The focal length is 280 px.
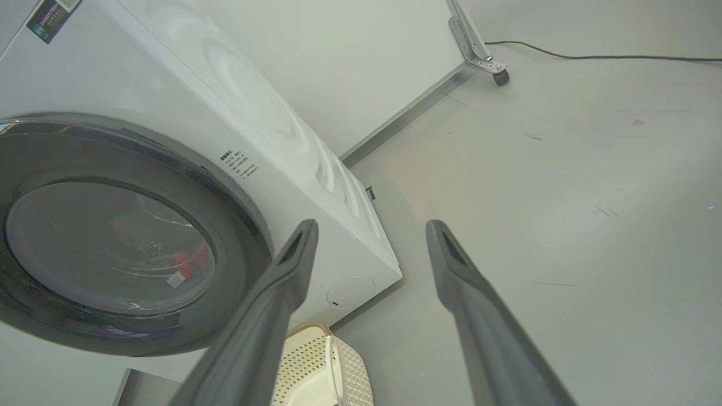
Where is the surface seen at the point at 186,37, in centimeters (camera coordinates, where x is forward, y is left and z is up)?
(37.7, 24.2, 26.3)

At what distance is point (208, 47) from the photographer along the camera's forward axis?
421 millimetres

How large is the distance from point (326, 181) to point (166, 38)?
12.57 inches

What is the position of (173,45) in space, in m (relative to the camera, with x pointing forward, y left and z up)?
(0.330, 0.229, 0.220)

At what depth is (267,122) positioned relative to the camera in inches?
18.05

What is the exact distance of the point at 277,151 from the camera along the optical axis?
42.0cm

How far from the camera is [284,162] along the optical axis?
416 mm

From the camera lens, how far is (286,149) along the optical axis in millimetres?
458

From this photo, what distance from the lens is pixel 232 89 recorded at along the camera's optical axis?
1.337 feet

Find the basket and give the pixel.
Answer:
(350, 360)

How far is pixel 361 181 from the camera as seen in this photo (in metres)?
0.99

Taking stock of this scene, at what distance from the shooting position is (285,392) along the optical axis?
1.933ft
